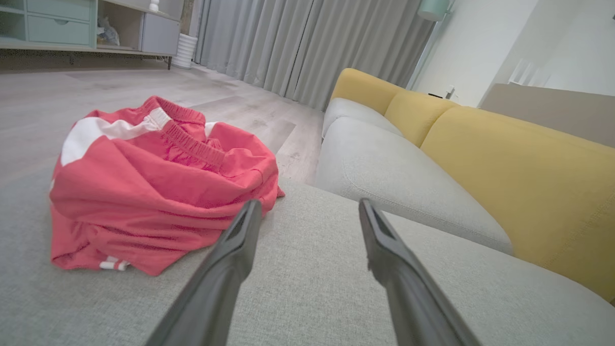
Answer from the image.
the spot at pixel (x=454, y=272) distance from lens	34.3 centimeters
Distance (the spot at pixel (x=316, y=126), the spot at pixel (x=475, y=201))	198.6 centimeters
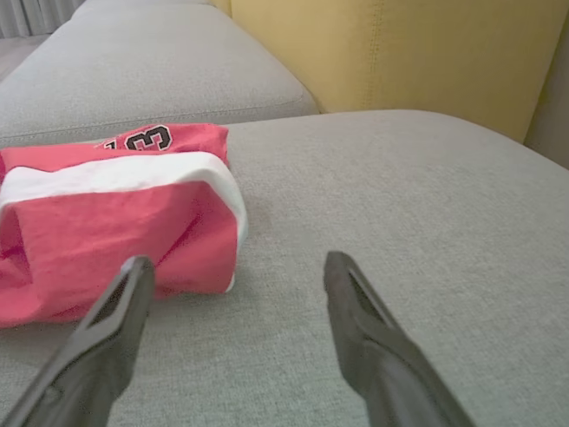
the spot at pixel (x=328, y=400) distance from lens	18.5 centimeters
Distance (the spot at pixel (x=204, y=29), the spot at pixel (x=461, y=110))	63.9 centimeters
